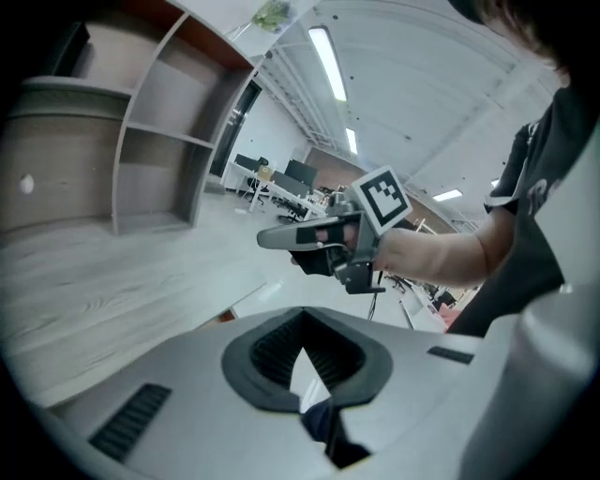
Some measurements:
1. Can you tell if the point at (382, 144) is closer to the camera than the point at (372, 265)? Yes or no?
No
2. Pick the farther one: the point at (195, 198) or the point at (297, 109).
The point at (297, 109)
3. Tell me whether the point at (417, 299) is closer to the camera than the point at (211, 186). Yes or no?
Yes
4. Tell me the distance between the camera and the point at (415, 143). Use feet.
5.8 feet
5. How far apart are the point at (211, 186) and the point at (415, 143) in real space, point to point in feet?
12.4 feet
